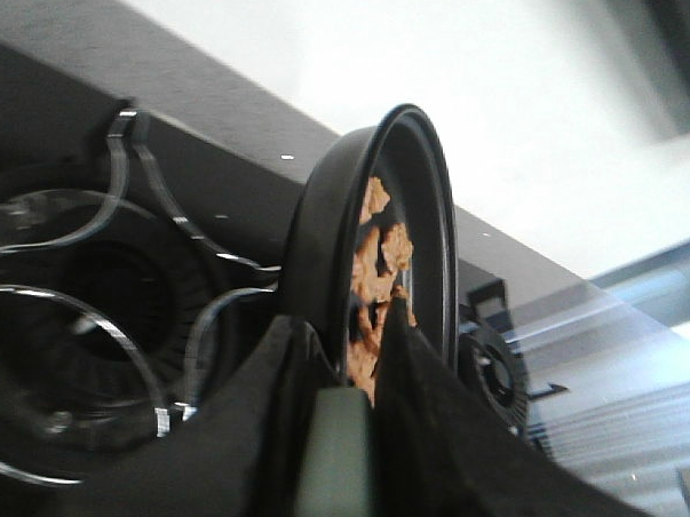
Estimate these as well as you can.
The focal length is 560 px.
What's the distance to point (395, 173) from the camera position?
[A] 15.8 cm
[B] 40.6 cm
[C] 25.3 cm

C

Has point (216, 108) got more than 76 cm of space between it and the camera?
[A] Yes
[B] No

B

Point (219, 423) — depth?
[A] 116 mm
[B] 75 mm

B

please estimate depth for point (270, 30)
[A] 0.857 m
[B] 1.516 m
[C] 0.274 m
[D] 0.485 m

D

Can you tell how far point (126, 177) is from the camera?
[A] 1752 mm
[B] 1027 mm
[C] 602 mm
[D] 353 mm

D

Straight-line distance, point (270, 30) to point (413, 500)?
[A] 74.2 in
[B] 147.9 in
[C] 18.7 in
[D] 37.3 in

C

